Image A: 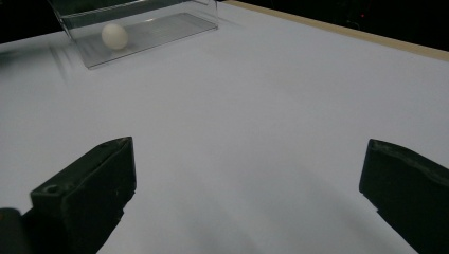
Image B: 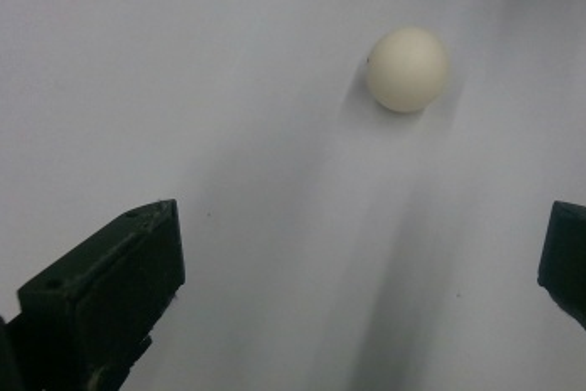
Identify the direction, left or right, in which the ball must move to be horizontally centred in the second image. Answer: left
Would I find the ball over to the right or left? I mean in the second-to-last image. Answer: left
